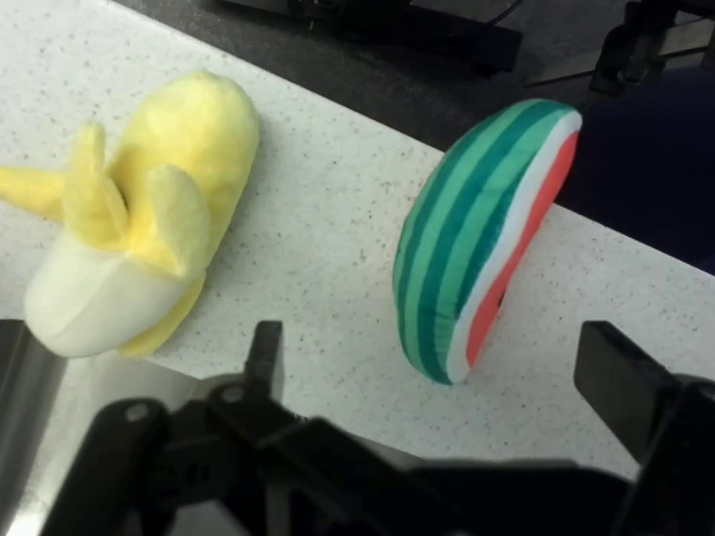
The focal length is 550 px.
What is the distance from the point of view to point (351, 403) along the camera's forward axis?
11.19 inches

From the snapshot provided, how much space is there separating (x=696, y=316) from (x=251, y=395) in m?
0.266

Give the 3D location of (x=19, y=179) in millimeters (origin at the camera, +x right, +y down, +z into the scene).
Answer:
(-139, -37, 216)

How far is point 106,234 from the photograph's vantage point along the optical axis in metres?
0.194

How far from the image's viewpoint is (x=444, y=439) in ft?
0.970

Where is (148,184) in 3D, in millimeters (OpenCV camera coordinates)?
(-64, -26, 165)

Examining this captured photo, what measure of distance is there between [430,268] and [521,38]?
97.8 cm

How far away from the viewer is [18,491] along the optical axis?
10.86 inches

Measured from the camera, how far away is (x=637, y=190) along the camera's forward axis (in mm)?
804

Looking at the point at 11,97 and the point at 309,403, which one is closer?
the point at 11,97

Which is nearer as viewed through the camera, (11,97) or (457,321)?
(457,321)

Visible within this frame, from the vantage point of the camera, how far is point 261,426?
0.102 m

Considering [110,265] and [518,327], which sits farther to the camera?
[518,327]

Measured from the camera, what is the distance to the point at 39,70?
8.95 inches

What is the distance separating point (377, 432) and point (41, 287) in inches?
6.97

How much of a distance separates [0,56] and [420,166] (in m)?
0.189

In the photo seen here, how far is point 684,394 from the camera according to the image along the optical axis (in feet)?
0.392

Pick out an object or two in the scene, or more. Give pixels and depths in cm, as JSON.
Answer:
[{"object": "banana plush", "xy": [171, 194], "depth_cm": 16.9}]
